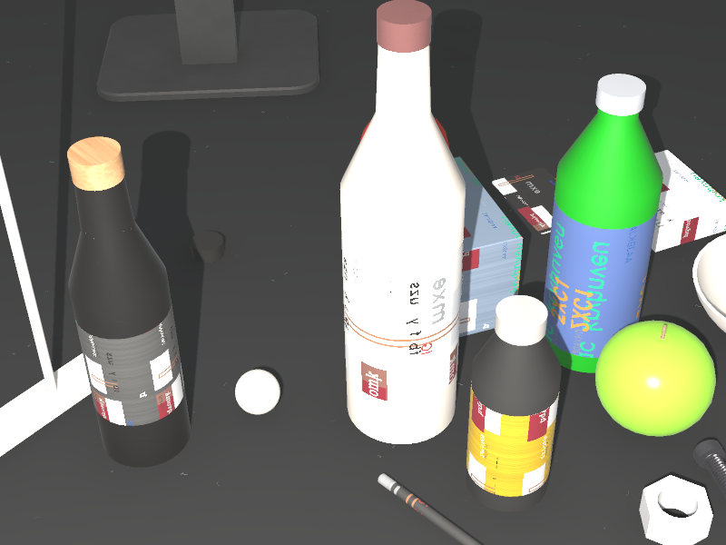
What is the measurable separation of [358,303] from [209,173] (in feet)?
1.191

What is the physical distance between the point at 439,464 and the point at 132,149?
470 millimetres

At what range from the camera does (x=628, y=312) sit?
829 mm

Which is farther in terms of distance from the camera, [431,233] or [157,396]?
[157,396]

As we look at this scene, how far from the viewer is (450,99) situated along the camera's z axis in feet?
3.800

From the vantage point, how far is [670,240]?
96.4cm

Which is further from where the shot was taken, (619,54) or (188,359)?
(619,54)

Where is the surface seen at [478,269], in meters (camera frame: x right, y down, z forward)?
(0.083, -0.002, 0.853)

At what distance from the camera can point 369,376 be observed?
776 millimetres

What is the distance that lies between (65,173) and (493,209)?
413 millimetres

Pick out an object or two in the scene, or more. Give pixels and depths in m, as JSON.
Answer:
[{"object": "monitor", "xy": [210, 54], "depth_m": 1.194}]

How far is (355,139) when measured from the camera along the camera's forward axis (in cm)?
110.5

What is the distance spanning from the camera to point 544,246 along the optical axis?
0.974 metres

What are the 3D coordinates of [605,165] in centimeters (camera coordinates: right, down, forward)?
(15.5, -6.8, 76.0)

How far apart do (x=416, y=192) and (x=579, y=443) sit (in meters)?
0.232

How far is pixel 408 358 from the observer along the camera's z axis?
2.483ft

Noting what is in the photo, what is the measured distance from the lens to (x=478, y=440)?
734 mm
